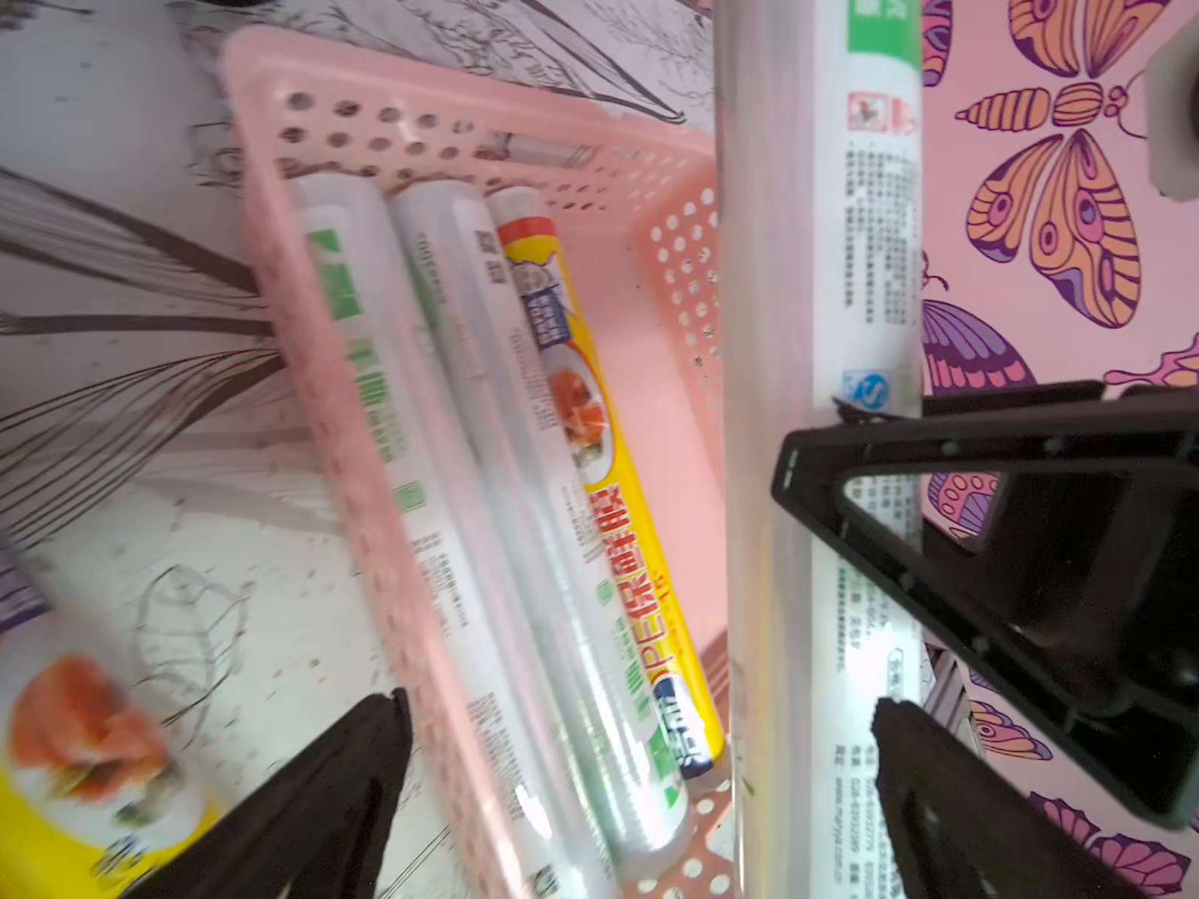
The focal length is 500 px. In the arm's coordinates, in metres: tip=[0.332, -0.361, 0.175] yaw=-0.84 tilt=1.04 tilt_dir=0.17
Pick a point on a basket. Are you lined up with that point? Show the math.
Basket: at (491, 131)
Where the gripper would land if it went straight down: (451, 691)
Gap right in the picture ≈ -0.013 m, ignoring height (the point only appears right of the landing spot because of the viewpoint)
Gap up in the picture ≈ 0.200 m
Picture right, in the arm's axes = (cos(yaw), sin(yaw)) = (cos(-0.84), sin(-0.84)) = (0.667, -0.745)
Picture up, in the arm's axes = (-sin(yaw), cos(yaw)) = (0.745, 0.667)
Move = gap right × picture right + gap up × picture up = -0.013 × (0.667, -0.745) + 0.200 × (0.745, 0.667) = (0.140, 0.143) m
Target = tip + move = (0.332, -0.361) + (0.140, 0.143) = (0.472, -0.218) m
Length of the move = √(0.140² + 0.143²) = 0.200 m
Lined up (within 0.02 m)? 0.200 ≥ 0.02, so no
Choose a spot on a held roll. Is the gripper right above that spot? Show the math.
Held roll: at (820, 273)
Where the gripper would land if it went straight down: (451, 691)
Gap right in the picture ≈ 0.024 m
Gap up in the picture ≈ 0.090 m
Picture right, in the arm's axes = (cos(yaw), sin(yaw)) = (cos(-0.84), sin(-0.84)) = (0.667, -0.745)
Picture up, in the arm's axes = (-sin(yaw), cos(yaw)) = (0.745, 0.667)
Move = gap right × picture right + gap up × picture up = 0.024 × (0.667, -0.745) + 0.090 × (0.745, 0.667) = (0.083, 0.042) m
Target = tip + move = (0.332, -0.361) + (0.083, 0.042) = (0.415, -0.319) m
Length of the move = √(0.083² + 0.042²) = 0.093 m
Lined up (within 0.02 m)? 0.093 ≥ 0.02, so no
